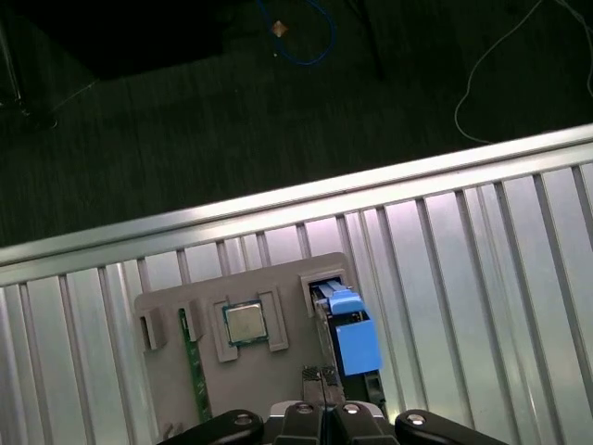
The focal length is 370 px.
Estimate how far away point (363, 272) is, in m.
0.351
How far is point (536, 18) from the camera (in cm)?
121.8
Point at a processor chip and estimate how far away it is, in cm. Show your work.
Pixel: (244, 319)
Edge pixels: (241, 303), (249, 342)
Size in the image = √((249 - 241)² + (342 - 303)²) = 40 px
Actual size ≈ 3.6 cm
Distance = focal length · actual size / size in the image = 370 · 3.6 / 40 = 33.3 cm
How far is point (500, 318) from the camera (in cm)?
34.8
